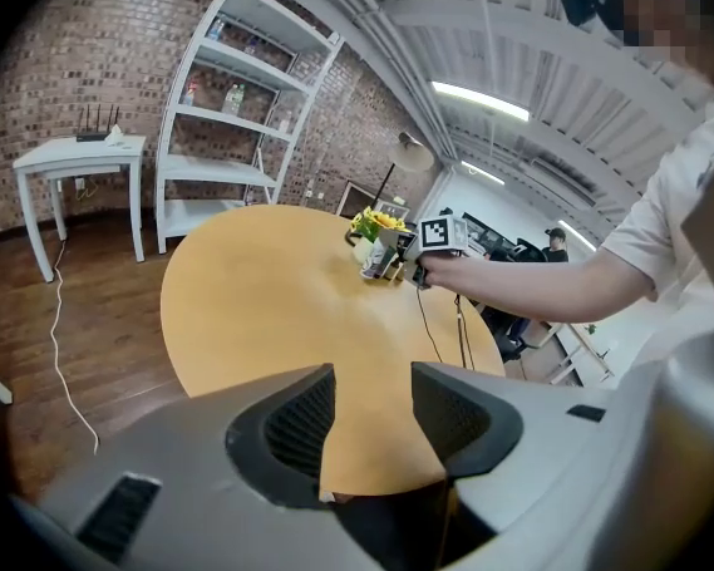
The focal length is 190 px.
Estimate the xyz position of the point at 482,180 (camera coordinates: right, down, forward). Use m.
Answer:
(3.683, -3.050, 4.368)

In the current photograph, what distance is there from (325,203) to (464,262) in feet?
9.93

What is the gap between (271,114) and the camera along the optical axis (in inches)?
55.41

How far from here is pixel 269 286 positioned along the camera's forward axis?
14.44 inches

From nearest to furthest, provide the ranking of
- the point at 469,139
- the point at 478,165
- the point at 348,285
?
the point at 348,285 < the point at 469,139 < the point at 478,165

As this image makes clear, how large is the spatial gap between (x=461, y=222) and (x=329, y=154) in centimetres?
272.8

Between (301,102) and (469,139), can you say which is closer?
(301,102)

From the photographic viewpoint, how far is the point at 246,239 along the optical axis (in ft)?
1.47

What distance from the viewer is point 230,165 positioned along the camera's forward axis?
1.40 metres

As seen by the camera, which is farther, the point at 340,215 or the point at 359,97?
the point at 340,215

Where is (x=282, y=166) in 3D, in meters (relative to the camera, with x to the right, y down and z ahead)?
(-0.671, -1.038, 1.429)

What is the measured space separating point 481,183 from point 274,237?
20.317 feet

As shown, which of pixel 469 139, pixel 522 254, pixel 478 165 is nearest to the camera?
pixel 522 254

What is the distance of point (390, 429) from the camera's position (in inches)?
9.59

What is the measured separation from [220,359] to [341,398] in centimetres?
17.7

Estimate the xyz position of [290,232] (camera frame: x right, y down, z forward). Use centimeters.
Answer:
(-21.3, -16.5, 57.3)

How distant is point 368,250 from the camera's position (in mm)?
589

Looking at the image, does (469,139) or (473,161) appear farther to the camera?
(473,161)

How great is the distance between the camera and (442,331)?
49.9 cm

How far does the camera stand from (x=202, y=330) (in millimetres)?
236

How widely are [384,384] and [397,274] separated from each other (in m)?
0.40

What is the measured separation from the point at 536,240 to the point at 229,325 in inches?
244.86

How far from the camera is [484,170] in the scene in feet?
13.29
